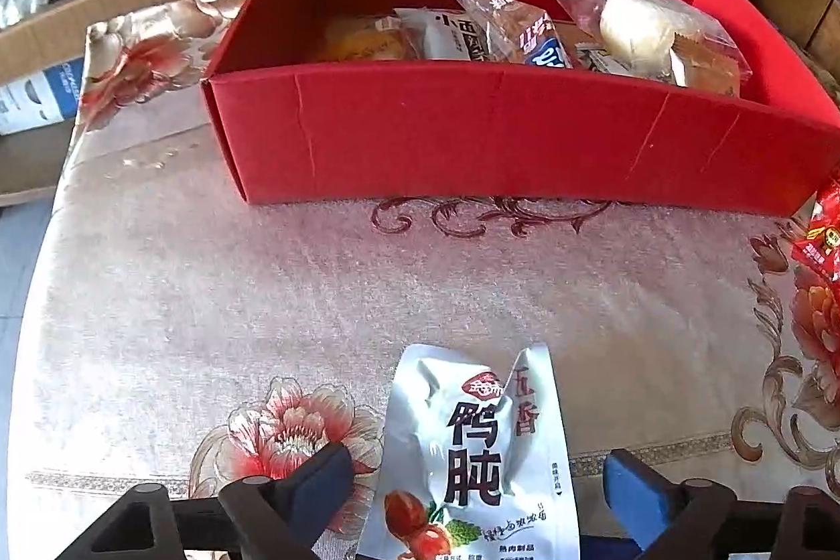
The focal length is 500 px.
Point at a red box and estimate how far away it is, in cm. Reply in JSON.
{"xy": [323, 129], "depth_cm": 16.5}
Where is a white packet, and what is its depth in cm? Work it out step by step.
Location: (472, 514)
Edge pixels: (380, 470), (569, 470)
Size in pixels = 569 - 380 = 189 px
Real size ~ 5.6 cm
Distance from the camera = focal length * real size / size in pixels = 500 * 5.6 / 189 = 14.8 cm
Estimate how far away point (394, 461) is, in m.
0.147
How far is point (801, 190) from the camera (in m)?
0.212
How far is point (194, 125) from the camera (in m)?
0.215
